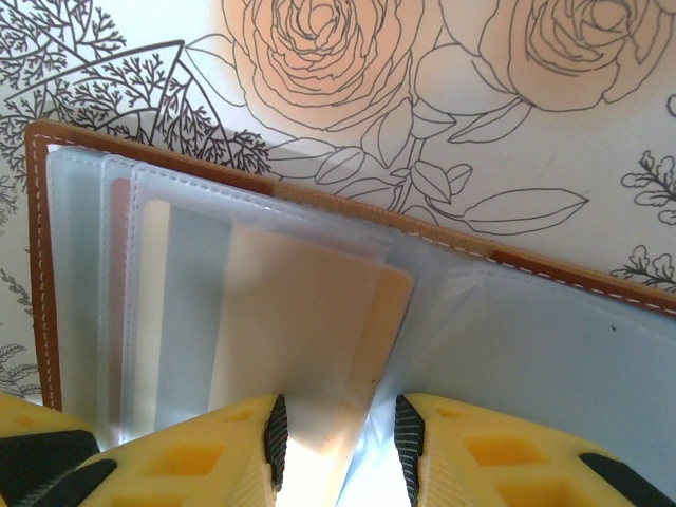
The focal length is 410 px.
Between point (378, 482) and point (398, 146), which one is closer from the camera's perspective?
point (398, 146)

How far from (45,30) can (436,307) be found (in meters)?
0.10

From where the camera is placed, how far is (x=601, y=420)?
8.0cm

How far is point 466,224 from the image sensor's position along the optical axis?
7.7cm

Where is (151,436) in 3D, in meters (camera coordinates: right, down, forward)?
(-0.032, 0.031, 0.069)

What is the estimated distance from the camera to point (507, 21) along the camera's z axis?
65 mm

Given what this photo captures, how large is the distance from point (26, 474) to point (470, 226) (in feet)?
0.38

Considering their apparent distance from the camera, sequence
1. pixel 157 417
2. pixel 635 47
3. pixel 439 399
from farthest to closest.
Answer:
pixel 157 417, pixel 439 399, pixel 635 47

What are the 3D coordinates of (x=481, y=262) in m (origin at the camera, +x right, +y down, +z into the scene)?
(0.026, 0.002, 0.076)

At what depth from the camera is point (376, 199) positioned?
0.264ft

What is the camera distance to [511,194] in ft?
0.24

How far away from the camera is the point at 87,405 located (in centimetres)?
11.3

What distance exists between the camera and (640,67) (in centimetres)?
6.3

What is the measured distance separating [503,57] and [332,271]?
4.7 cm

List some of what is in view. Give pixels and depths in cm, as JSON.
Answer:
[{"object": "cards", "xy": [306, 318], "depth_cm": 8.5}]

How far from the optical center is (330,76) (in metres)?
0.07

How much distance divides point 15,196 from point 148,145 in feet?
0.15
